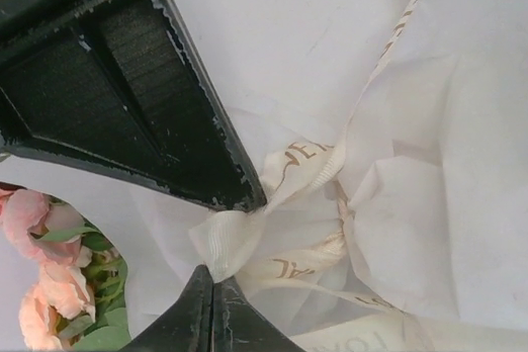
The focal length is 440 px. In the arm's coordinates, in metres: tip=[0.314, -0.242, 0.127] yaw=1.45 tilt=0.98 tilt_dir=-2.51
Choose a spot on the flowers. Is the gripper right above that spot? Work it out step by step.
Flowers: at (46, 267)
Going straight down, the gripper lands at: (272, 255)
Error right in the image ≈ -0.214 m
Error up in the image ≈ -0.056 m
Image right, in the arm's axes = (cos(yaw), sin(yaw)) = (cos(1.45), sin(1.45)) = (0.121, 0.993)
Image up, in the arm's axes = (-sin(yaw), cos(yaw)) = (-0.993, 0.121)
Move = error right * image right + error up * image up = -0.214 * (0.121, 0.993) + (-0.056) * (-0.993, 0.121) = (0.030, -0.219) m
Target = tip + move = (0.314, -0.242) + (0.030, -0.219) = (0.344, -0.461) m
Distance to move = sqrt(0.030^2 + (-0.219)^2) = 0.221 m
Lined up (within 0.02 m)? 0.221 >= 0.02, so no
